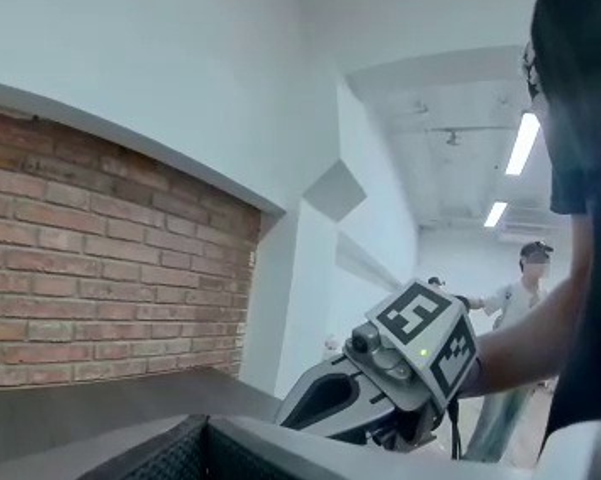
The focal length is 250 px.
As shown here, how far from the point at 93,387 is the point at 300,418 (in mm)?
621

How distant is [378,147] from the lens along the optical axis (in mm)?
2709

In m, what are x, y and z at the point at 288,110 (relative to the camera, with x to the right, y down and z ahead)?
(-0.028, -0.587, 1.167)

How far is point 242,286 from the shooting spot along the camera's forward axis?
1.09 m

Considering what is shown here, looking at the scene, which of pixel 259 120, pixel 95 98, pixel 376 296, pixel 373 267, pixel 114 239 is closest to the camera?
pixel 95 98

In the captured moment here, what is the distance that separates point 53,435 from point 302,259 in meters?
1.04

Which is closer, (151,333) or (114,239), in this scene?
(114,239)

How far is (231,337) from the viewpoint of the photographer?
3.312ft

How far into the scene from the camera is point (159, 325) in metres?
0.70

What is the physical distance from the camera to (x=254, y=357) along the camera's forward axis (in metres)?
1.04

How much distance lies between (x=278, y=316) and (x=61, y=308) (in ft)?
2.65

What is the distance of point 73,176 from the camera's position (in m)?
0.49

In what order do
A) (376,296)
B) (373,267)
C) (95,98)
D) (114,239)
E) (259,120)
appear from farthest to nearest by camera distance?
(376,296)
(373,267)
(259,120)
(114,239)
(95,98)

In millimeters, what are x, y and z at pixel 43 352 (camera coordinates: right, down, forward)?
(-608, 258, 367)

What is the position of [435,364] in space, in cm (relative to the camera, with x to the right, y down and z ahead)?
(10.9, 8.7, 18.5)

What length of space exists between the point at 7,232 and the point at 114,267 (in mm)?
299

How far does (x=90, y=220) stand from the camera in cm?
52.6

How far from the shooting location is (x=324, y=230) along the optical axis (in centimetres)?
132.0

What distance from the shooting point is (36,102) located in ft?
1.12

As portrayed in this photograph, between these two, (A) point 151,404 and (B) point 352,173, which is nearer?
(A) point 151,404

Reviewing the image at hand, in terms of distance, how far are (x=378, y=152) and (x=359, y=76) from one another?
145.2 centimetres

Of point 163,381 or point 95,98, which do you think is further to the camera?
point 163,381

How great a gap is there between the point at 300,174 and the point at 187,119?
56.0cm
